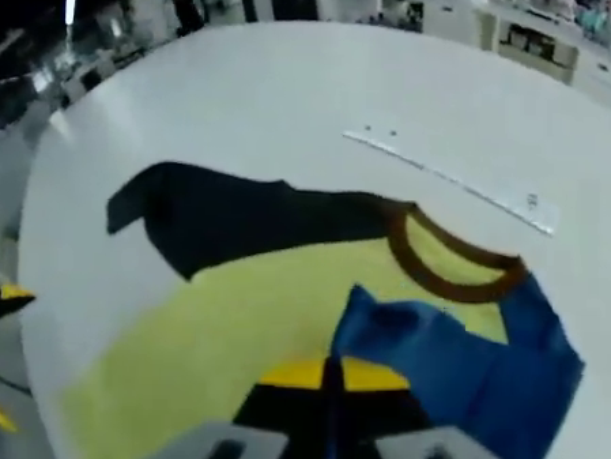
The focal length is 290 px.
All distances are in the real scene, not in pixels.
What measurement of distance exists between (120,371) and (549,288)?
421 millimetres

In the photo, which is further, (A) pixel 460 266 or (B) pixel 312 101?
(B) pixel 312 101

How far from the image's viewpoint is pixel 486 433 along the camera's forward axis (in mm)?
134

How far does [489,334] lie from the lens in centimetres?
18.4

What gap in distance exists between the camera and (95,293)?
0.277 m

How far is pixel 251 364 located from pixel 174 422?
3.56 inches

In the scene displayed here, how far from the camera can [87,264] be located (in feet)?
1.010

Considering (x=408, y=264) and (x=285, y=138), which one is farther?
(x=285, y=138)

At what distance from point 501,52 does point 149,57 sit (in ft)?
12.911

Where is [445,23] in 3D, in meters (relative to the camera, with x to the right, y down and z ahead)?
(0.977, -1.481, 1.473)

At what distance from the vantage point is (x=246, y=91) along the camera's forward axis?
0.520 m

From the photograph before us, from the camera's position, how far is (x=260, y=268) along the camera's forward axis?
0.260 m

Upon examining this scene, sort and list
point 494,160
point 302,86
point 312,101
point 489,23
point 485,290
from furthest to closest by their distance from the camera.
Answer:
point 489,23
point 302,86
point 312,101
point 494,160
point 485,290

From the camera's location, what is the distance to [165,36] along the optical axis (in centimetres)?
424.8

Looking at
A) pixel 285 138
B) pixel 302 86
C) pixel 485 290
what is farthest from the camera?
pixel 302 86

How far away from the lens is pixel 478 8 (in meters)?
1.257

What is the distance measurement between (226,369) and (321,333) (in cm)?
8.4

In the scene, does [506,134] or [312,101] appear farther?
[312,101]

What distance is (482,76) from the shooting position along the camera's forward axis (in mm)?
461

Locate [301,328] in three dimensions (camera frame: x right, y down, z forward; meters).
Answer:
(-0.004, 0.080, 0.220)

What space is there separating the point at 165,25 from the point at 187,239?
619.0 cm

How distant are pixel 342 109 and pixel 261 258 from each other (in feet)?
0.922

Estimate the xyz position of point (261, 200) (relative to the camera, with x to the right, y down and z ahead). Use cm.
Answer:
(-4.9, -3.2, 31.5)
